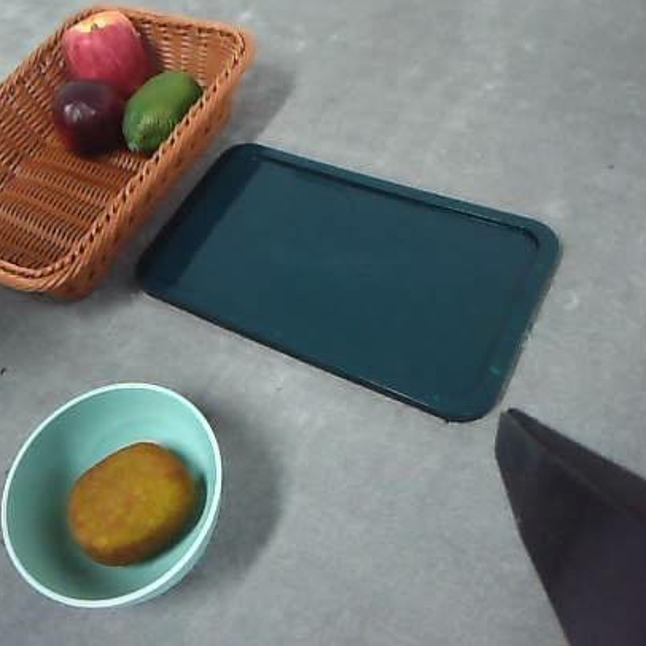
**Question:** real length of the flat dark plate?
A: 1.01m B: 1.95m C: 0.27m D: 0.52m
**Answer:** C

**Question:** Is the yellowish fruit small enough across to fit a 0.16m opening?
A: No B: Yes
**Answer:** B

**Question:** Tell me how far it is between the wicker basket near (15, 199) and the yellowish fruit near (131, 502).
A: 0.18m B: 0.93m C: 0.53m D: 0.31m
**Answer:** D

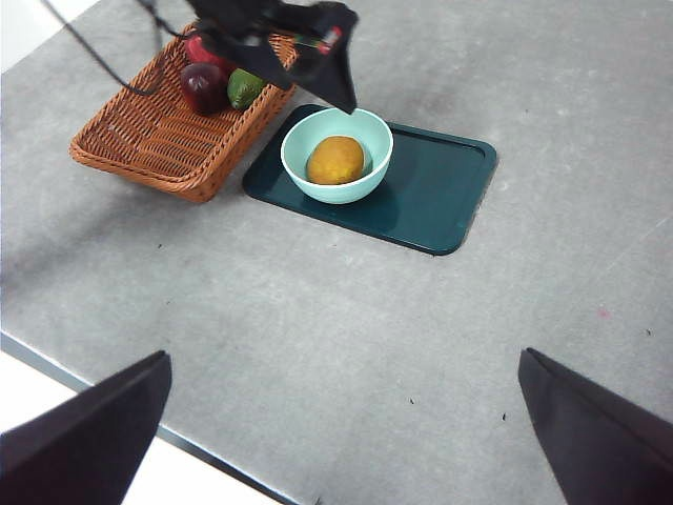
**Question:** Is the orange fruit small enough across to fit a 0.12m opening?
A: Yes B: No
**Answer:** A

